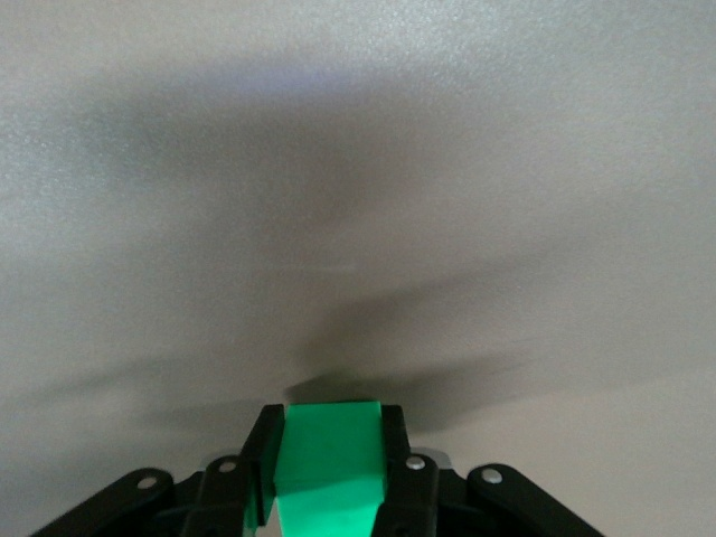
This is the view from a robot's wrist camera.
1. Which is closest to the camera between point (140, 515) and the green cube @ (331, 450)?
Pretty sure it's point (140, 515).
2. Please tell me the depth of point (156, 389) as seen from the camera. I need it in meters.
Point (156, 389) sits about 0.162m away.
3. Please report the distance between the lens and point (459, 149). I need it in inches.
Close to 5.0in.
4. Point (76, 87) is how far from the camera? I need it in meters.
0.120m.
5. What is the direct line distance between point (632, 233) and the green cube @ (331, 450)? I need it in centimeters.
I'd say 11.8cm.
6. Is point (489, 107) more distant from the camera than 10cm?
yes
